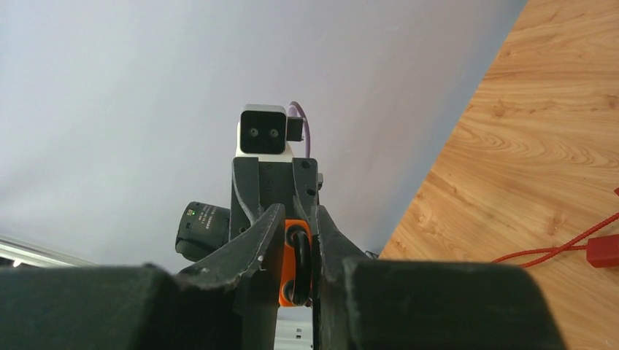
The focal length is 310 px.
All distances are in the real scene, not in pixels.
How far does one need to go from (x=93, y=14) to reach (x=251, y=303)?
29.17 inches

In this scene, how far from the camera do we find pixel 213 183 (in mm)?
730

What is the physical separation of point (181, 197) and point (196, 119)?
0.614ft

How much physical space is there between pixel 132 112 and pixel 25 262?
0.424 metres

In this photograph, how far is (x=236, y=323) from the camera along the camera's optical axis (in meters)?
0.062

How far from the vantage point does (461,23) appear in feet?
2.287

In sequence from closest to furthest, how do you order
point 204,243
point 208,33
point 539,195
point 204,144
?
point 204,243 → point 539,195 → point 208,33 → point 204,144

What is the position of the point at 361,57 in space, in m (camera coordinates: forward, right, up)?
(0.692, 0.123, 0.257)

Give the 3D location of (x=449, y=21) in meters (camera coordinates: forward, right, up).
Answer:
(0.693, 0.319, 0.339)

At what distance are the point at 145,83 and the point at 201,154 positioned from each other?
18.6 centimetres

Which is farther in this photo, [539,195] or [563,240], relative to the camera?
[539,195]

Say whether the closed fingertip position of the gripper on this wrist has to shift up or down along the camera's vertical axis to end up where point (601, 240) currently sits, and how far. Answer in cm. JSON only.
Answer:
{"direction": "down", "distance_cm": 5.7}

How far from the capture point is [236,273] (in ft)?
0.237

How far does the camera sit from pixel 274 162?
0.271 metres

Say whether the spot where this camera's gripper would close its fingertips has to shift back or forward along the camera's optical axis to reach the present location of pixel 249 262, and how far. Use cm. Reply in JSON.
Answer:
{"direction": "back", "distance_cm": 6.9}

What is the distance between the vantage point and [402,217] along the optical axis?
0.820m

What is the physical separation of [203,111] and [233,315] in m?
0.675

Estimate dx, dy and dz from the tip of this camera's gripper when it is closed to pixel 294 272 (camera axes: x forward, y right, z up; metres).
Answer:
(0.001, 0.000, -0.030)

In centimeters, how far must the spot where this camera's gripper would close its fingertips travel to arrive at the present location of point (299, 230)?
1.1

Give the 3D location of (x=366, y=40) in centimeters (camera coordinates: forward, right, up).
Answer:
(68.3, 13.1, 29.1)

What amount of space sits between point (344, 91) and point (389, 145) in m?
0.172

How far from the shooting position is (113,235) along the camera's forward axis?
2.418ft

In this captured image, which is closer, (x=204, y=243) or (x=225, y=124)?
(x=204, y=243)

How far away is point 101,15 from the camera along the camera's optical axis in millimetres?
603

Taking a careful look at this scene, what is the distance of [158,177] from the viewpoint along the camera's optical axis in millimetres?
709

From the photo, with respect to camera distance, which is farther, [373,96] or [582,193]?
[373,96]

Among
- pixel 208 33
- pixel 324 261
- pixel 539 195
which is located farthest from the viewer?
pixel 208 33
